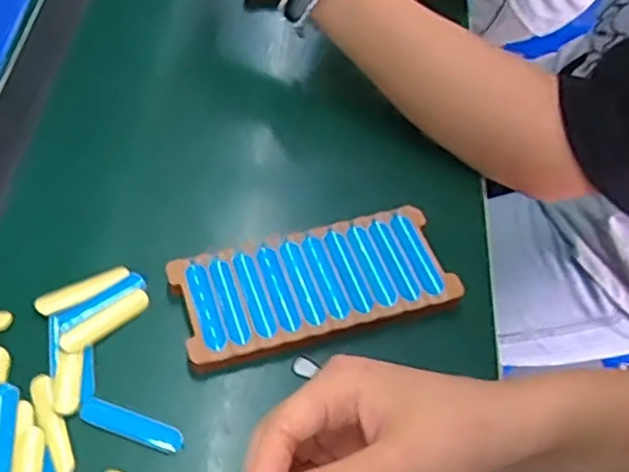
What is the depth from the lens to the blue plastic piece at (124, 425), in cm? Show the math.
Edge pixels: (80, 406), (183, 445)
Real size parallel to the image plane ~ 6.4 cm
Size in the image = sqrt((183 - 80)**2 + (445 - 406)**2) = 110 px
Focal length ~ 640 px
Depth = focal length * real size / size in the image = 640 * 6.4 / 110 = 37.2 cm
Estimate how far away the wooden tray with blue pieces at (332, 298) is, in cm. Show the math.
Edge pixels: (186, 351), (460, 277)
Real size parallel to the image plane ~ 18.4 cm
Size in the image = sqrt((460 - 186)**2 + (351 - 277)**2) = 284 px
Depth = focal length * real size / size in the image = 640 * 18.4 / 284 = 41.5 cm
